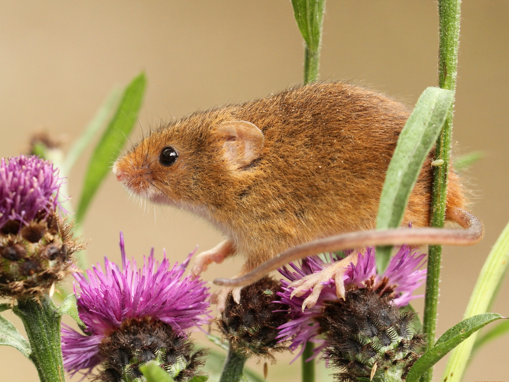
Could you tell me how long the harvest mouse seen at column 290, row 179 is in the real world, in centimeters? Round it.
Roughly 6 cm.
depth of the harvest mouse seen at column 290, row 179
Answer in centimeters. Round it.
Roughly 15 cm.
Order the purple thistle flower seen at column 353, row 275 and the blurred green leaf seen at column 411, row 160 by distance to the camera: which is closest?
The blurred green leaf.
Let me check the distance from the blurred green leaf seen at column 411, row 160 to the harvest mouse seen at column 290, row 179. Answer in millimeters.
Roughly 38 mm.
